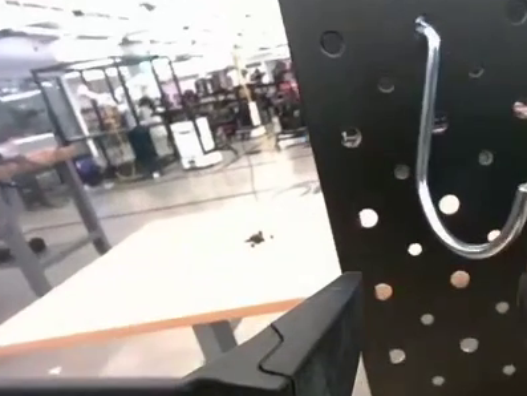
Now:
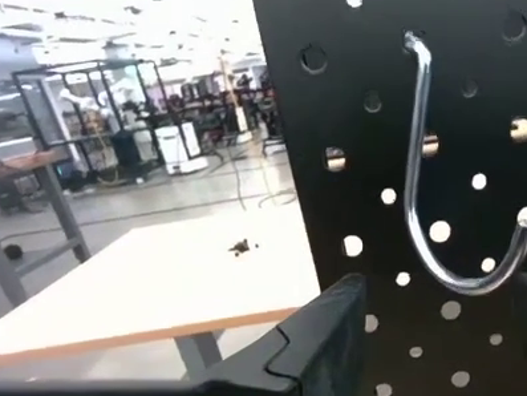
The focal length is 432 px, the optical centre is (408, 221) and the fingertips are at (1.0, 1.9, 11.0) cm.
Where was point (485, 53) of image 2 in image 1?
[491, 37]
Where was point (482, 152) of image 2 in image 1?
[489, 130]
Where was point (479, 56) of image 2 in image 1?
[486, 40]
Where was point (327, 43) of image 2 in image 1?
[344, 29]
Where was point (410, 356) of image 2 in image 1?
[422, 323]
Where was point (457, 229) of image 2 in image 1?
[465, 202]
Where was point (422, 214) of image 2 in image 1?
[433, 187]
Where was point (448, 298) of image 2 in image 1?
[457, 267]
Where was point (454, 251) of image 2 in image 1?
[462, 223]
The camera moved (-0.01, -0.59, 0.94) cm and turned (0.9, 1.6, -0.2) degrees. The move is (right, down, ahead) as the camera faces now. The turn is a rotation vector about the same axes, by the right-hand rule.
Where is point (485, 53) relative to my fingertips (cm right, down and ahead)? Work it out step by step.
Match in image 1: (491, 37)
Lens distortion: small
Corrected for the turn = (491, 37) rotated by (-0.9, -1.6, 0.2) degrees = (479, 46)
Parallax in y = 46 - 53 = -7 px, too small to triangulate
Depth ≈ 10.9 cm
Right of the camera = (x - centre x) × depth / focal length = (485 - 408) × 10.9 / 432 = 1.9 cm
Down from the camera = (y - centre y) × depth / focal length = (53 - 221) × 10.9 / 432 = -4.2 cm
From the fingertips = (right, down, depth) - fingertips = (1.9, -4.2, 10.9) - (1.0, 1.9, 11.0) = (0.9, -6.1, -0.1) cm
Between the fingers? no
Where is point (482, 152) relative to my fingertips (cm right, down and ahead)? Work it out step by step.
Match in image 1: (489, 130)
Lens distortion: small
Corrected for the turn = (489, 130) rotated by (-0.9, -1.6, 0.2) degrees = (477, 138)
Parallax in y = 138 - 152 = -14 px
Pixels from centre = 138 - 221 = -83 px
Depth = (focal length × move down - pixels from centre × move ahead) / parallax = (432 × (-0.59) - (-83) × 0.94) / (-14) = (-254.88 - (-78.02)) / (-14) = -176.86 / (-14) = 12.6 cm
Right of the camera = (x - centre x) × depth / focal length = (482 - 408) × 12.6 / 432 = 2.2 cm
Down from the camera = (y - centre y) × depth / focal length = (152 - 221) × 12.6 / 432 = -2.0 cm
From the fingertips = (right, down, depth) - fingertips = (2.2, -2.0, 12.6) - (1.0, 1.9, 11.0) = (1.2, -3.9, 1.6) cm
Between the fingers? no
